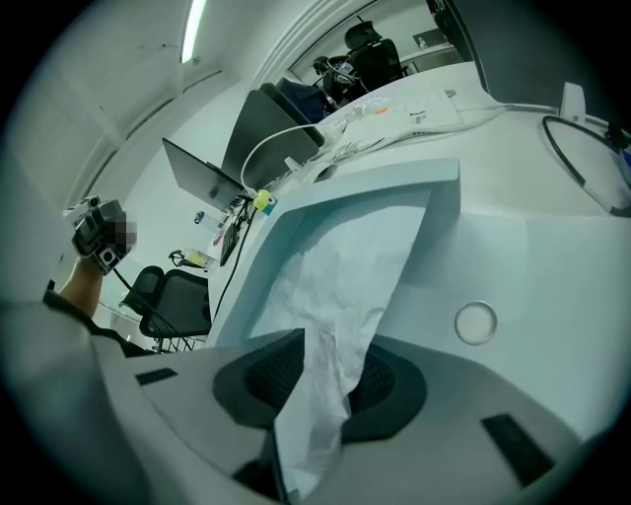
From this vantage point, how far off is the surface at (422, 179), in inches? Digits only. 3.0
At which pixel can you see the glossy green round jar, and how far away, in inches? No glossy green round jar in view.
Locate the pale shallow tray and estimate the distance from the camera (inches). (445, 183), 2.6 inches
